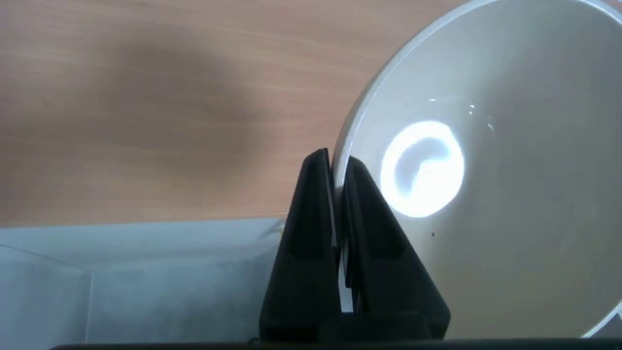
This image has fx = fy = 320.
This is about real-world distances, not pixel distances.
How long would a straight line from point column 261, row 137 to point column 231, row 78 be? Around 7.2cm.
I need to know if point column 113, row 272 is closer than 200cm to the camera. Yes.
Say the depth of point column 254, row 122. Around 33.4cm.
